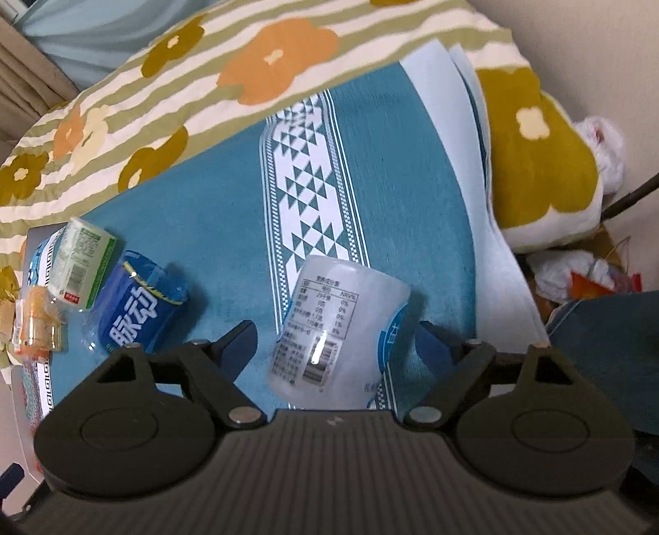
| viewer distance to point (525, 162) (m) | 0.293 |
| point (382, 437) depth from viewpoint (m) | 0.051 |
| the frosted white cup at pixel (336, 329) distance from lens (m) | 0.135 |
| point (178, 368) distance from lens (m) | 0.080 |
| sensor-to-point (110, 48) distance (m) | 0.923 |
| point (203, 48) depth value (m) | 0.651 |
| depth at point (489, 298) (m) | 0.132 |
